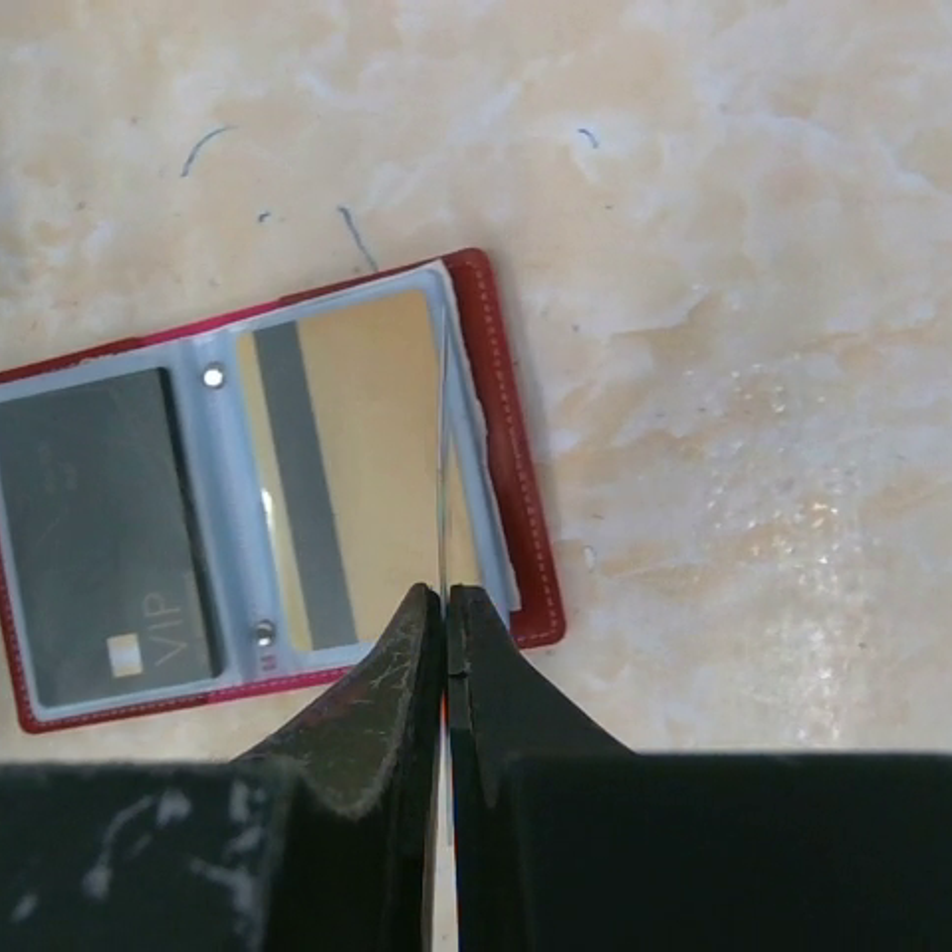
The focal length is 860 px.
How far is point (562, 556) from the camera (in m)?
0.224
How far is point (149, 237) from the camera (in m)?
0.244
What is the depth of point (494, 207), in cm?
22.8
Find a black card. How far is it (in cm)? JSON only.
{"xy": [108, 574], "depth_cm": 23.3}
